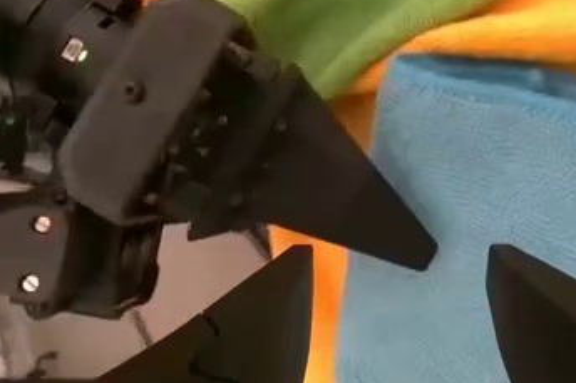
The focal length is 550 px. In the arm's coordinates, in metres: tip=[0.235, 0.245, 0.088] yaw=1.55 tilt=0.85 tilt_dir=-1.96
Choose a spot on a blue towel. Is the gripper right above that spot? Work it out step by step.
Blue towel: at (519, 169)
Going straight down, the gripper lands at: (573, 220)
Gap right in the picture ≈ -0.018 m
Gap up in the picture ≈ 0.015 m
Picture right, in the arm's axes = (cos(yaw), sin(yaw)) = (cos(1.55), sin(1.55)) = (0.021, 1.000)
Picture up, in the arm's axes = (-sin(yaw), cos(yaw)) = (-1.000, 0.021)
Move = gap right × picture right + gap up × picture up = -0.018 × (0.021, 1.000) + 0.015 × (-1.000, 0.021) = (-0.015, -0.018) m
Target = tip + move = (0.235, 0.245) + (-0.015, -0.018) = (0.220, 0.227) m
Distance to move = √((-0.015)² + (-0.018)²) = 0.023 m
Lined up (within 0.02 m)? 0.023 ≥ 0.02, so no
